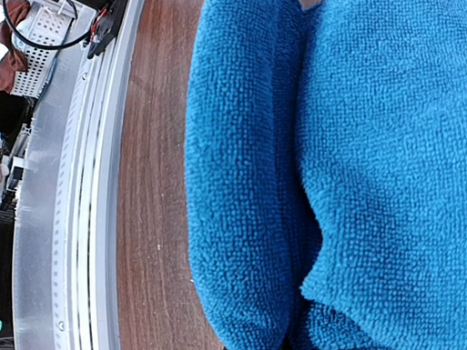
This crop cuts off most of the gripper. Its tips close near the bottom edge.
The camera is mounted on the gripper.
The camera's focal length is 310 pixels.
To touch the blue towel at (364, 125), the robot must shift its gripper 2.7 cm right, 6.9 cm up and 1.4 cm forward.
